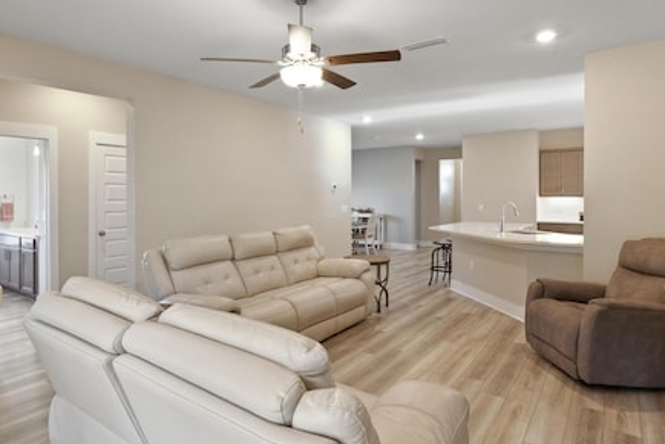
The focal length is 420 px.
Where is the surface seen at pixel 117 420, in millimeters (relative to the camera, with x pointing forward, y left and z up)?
(1657, 840, -762)

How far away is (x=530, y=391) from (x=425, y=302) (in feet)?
8.17

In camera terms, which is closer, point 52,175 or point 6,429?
point 6,429

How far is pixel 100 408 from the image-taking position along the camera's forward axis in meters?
1.72

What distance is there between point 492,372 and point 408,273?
163 inches

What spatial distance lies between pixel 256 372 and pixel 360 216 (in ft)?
29.8

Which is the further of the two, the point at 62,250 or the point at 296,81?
the point at 62,250

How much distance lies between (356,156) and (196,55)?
804 cm

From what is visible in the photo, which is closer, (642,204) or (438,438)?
(438,438)

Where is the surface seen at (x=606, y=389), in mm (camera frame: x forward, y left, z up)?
(3279, -1945, -1183)

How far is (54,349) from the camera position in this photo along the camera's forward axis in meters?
1.74

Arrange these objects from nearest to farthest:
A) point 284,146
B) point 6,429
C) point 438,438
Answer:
point 438,438 → point 6,429 → point 284,146

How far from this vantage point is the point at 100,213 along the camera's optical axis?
5217mm

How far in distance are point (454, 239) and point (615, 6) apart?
401 cm

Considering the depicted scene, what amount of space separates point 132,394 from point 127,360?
108mm

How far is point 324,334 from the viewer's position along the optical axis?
4.14 meters

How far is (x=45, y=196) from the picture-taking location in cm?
472

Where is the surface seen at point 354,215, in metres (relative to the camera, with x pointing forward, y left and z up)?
(10.40, -0.50, 0.21)

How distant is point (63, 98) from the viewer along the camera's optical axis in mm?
4766

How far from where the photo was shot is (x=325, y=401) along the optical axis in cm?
108

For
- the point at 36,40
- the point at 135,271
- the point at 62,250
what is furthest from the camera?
the point at 62,250

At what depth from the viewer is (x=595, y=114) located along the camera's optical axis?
3791 millimetres

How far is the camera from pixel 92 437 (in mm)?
1853
